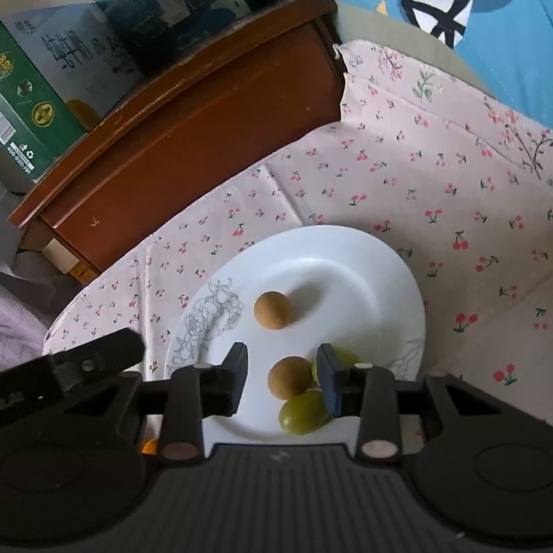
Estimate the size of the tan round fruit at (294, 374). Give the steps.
Actual size ≈ 2.8 cm
Edges: (268, 387), (309, 368)
Size in pixels = sqrt((309 - 268)^2 + (387 - 368)^2) = 45 px
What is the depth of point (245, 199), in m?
0.379
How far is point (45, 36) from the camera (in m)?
0.262
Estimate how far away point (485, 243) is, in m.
0.206
